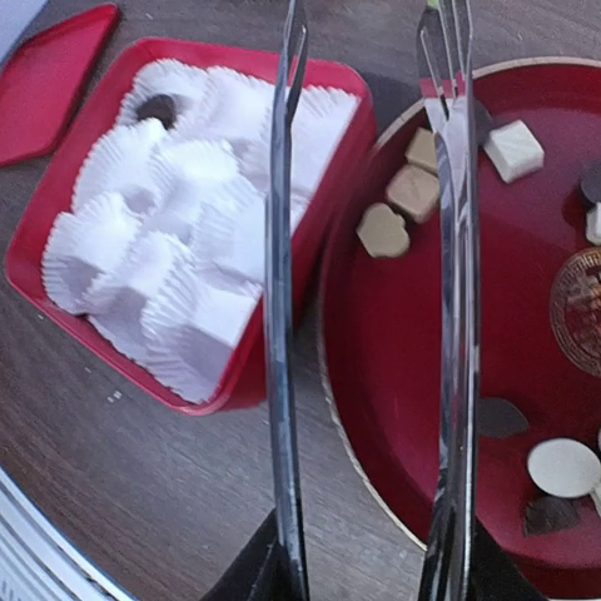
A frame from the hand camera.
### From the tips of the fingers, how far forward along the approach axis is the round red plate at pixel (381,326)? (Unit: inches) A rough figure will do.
roughly 5 in

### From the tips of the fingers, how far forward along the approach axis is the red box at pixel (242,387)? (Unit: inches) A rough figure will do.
roughly 3 in

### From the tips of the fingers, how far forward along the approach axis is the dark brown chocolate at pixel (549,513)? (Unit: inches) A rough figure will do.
roughly 2 in

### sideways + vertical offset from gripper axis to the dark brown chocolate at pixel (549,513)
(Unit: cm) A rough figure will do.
right: 8 cm; down: 7 cm

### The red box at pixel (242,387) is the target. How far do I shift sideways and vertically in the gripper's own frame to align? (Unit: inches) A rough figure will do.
left: 2 in; down: 1 in

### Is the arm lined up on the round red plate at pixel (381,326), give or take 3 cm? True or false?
true

